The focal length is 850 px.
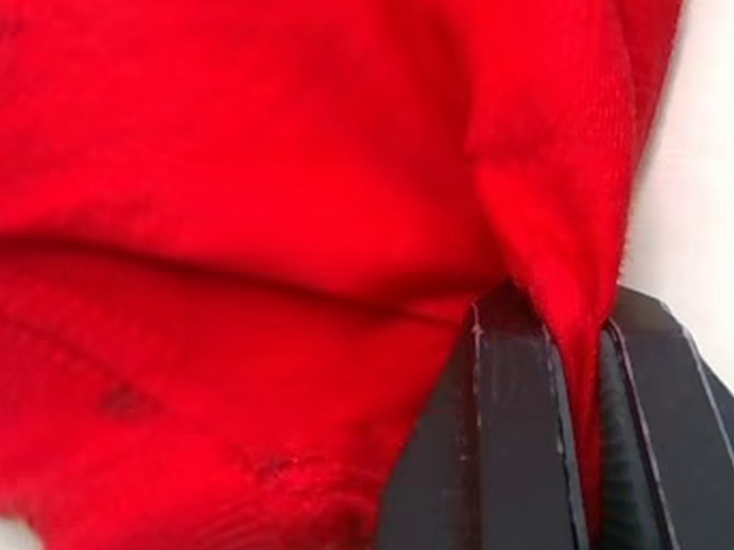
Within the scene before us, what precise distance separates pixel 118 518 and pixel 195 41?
62mm

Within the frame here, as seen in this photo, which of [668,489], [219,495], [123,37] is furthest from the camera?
[123,37]

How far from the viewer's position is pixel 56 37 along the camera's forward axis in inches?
4.54

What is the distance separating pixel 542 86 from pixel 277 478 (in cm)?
4.7

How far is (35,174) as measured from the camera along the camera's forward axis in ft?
0.343

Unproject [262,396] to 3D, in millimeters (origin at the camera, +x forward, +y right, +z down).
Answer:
(92, -11, 13)

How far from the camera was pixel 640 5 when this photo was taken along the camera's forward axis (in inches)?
3.79

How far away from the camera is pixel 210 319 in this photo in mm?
98

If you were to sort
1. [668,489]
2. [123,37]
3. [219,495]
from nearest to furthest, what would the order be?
[668,489], [219,495], [123,37]

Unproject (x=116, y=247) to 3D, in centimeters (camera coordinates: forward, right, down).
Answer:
(10.1, -2.9, -0.3)

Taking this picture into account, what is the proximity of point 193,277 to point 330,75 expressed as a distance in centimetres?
3.1

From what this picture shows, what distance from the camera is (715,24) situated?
10.9 cm

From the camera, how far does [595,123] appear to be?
3.24 inches

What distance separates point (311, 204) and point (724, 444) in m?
0.055

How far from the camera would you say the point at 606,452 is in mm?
68

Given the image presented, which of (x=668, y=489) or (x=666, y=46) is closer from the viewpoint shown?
(x=668, y=489)

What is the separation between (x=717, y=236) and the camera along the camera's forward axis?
0.101 m

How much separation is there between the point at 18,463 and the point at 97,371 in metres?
0.012

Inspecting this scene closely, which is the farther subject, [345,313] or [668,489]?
[345,313]

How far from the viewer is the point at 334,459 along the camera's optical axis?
8.6cm

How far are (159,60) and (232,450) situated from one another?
0.055m

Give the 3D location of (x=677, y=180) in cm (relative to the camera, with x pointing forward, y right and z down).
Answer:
(10.4, 4.0, -1.2)
